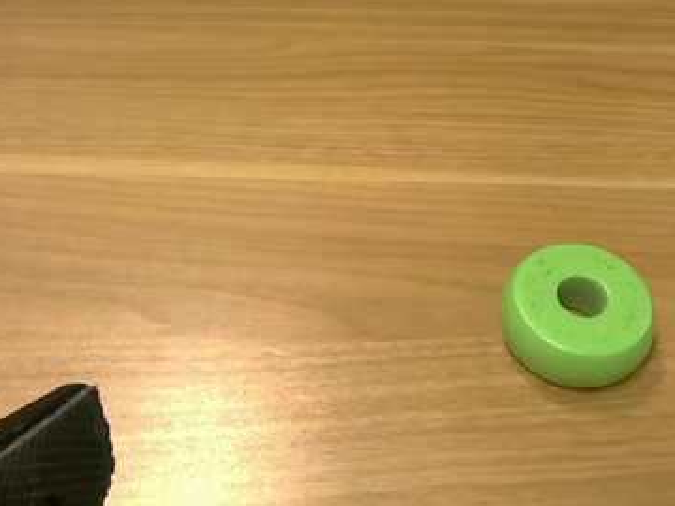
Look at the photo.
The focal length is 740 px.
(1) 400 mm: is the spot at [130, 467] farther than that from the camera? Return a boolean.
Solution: False
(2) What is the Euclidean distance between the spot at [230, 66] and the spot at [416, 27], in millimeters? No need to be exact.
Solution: 102 mm.
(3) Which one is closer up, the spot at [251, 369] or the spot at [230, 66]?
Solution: The spot at [251, 369].
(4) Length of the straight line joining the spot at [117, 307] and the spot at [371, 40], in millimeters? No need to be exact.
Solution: 194 mm.
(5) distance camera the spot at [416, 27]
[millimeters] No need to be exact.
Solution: 390 mm.
